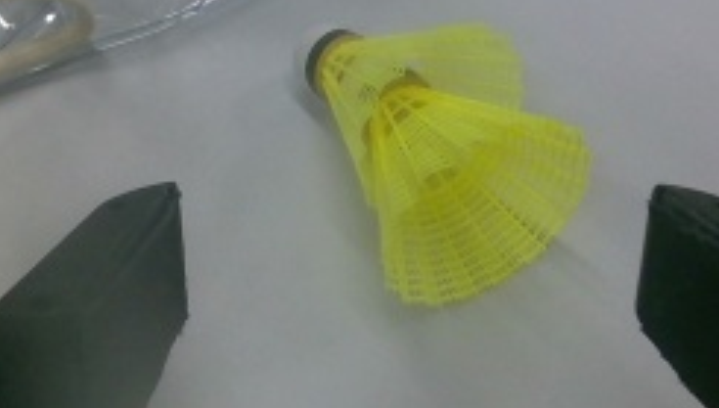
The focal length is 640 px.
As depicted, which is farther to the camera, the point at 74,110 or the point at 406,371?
the point at 74,110

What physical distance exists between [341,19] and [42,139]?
129mm

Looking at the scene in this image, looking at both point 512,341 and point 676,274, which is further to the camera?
point 512,341

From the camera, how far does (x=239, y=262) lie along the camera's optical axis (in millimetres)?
210

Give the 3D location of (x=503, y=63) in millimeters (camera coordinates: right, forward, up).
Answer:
(45, 200, 44)

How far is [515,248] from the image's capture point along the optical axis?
201 millimetres

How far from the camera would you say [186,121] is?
24.3cm

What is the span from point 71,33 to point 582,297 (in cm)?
21.8

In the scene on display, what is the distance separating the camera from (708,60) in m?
0.235

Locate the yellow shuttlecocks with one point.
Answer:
(438,157)

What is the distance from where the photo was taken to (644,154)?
217mm

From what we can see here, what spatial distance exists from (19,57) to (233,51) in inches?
3.40

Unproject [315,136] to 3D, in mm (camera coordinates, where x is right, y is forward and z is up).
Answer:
(-16, 234, 25)

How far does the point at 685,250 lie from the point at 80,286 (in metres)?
0.077

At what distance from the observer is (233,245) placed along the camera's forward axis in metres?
0.213

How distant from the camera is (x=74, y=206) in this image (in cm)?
22.8

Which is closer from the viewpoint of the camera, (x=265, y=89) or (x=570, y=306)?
(x=570, y=306)

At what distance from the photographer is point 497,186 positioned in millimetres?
204
